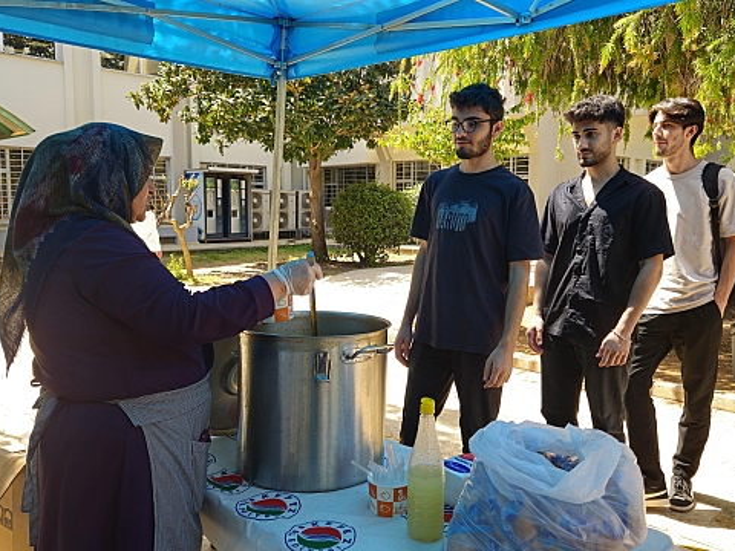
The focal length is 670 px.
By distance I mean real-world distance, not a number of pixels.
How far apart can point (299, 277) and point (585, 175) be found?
6.06 ft

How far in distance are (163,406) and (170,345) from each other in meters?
0.16

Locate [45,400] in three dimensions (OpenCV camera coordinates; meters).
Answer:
(-0.82, 0.32, 1.77)

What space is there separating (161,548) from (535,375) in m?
5.02

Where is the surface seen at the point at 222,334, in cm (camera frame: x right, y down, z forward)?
(-34, 14, 160)

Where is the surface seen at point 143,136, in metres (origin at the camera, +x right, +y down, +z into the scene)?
(-0.56, -0.35, 1.73)

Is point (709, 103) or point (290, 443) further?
point (709, 103)

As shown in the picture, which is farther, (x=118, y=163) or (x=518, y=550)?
(x=118, y=163)

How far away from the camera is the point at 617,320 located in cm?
283

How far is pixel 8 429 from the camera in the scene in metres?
4.89

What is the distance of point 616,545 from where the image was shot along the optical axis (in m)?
1.34

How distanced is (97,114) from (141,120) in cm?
121

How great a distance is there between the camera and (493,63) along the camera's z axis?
6.43 meters

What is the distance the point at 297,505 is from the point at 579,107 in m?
1.95

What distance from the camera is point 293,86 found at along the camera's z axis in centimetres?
1297

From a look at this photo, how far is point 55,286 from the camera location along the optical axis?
5.24 feet

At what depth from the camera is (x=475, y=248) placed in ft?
8.71

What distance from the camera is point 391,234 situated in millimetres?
15207

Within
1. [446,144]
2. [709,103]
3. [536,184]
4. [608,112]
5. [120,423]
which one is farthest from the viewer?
[536,184]

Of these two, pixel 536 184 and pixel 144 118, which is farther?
pixel 144 118

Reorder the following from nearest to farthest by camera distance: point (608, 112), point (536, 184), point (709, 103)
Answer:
point (608, 112) → point (709, 103) → point (536, 184)

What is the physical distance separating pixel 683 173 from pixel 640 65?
10.2 ft

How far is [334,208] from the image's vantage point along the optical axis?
1520cm
